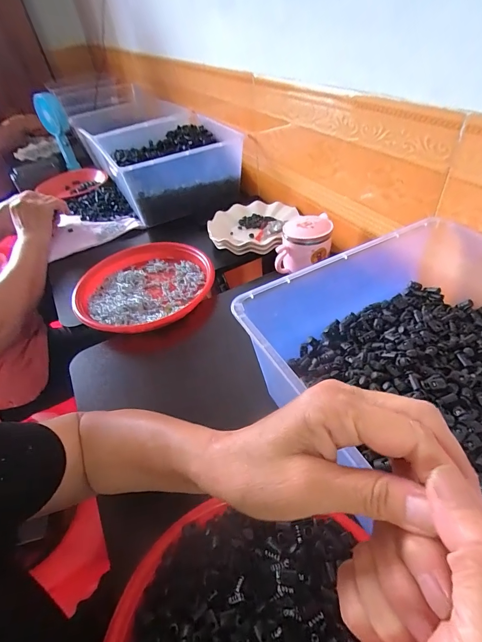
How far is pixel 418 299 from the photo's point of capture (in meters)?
0.457

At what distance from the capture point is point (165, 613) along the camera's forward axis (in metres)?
0.262

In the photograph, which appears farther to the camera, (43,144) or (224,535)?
(43,144)

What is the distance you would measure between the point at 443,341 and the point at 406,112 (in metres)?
0.281

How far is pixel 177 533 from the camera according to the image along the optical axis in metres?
0.302

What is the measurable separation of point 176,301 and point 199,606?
407mm

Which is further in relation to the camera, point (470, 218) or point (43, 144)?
point (43, 144)

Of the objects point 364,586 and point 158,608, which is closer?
point 364,586

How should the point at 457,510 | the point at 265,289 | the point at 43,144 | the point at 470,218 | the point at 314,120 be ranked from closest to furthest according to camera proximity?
the point at 457,510
the point at 265,289
the point at 470,218
the point at 314,120
the point at 43,144

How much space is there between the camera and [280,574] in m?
0.273

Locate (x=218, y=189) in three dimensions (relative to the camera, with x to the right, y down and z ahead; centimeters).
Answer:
(-5.3, -31.3, 79.6)

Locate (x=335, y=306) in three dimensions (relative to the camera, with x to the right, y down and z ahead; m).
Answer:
(0.118, -0.018, 0.417)

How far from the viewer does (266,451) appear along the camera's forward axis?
0.162m

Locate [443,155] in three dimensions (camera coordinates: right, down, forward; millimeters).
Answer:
(240, -197, 398)

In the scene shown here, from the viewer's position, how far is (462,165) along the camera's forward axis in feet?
1.254

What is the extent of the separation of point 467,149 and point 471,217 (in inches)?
2.94

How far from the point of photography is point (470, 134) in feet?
1.192

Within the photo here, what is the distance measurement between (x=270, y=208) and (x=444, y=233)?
39.6cm

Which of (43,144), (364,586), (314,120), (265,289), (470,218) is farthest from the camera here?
(43,144)

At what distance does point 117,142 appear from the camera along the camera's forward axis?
0.945m

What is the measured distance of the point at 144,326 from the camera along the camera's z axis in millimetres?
514

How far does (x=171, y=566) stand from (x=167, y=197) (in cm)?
71.3

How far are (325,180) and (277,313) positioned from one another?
0.374m
